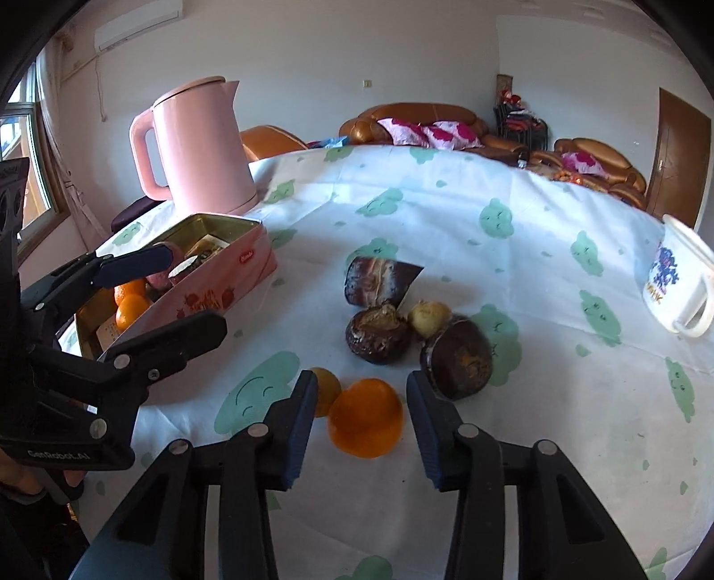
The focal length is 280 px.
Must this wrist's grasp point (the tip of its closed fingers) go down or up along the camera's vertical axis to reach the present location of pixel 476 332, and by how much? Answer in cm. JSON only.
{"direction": "up", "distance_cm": 2.3}

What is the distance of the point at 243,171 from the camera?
0.35 meters

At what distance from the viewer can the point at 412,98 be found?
7.994ft

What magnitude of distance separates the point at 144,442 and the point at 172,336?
0.371 ft

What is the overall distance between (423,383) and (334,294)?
12.5 cm

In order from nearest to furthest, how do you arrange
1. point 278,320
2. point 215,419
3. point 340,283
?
1. point 215,419
2. point 278,320
3. point 340,283

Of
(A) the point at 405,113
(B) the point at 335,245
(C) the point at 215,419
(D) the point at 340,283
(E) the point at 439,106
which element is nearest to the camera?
(C) the point at 215,419

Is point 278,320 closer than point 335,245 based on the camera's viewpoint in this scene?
Yes

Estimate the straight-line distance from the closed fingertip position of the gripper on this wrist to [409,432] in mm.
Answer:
38

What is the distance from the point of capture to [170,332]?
8.6 cm

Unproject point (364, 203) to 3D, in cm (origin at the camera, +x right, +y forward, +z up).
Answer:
(0.5, 34.4, 13.7)

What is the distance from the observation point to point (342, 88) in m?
2.06

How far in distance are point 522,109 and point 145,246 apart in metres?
4.37

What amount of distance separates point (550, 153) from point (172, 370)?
12.205 feet

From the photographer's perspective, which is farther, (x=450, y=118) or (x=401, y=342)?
(x=450, y=118)

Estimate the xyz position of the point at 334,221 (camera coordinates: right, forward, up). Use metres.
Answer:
(-0.031, 0.313, 0.101)

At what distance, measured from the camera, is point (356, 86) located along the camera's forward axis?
2.10 m

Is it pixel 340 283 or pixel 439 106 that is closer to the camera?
pixel 340 283

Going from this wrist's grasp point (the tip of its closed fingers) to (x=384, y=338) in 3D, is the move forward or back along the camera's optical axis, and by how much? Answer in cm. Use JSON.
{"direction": "forward", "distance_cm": 2.5}

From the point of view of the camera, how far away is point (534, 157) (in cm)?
239.8

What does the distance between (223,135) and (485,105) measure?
14.087ft

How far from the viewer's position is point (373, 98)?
2.26 meters

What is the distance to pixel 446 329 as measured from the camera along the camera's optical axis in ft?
0.45

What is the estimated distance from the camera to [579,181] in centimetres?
129.2

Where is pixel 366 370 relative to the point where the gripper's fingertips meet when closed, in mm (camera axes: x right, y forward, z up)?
(3, 32, -1)

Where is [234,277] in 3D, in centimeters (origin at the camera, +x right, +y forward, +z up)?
(-10.5, 21.1, 2.5)

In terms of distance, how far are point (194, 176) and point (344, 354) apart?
1.115ft
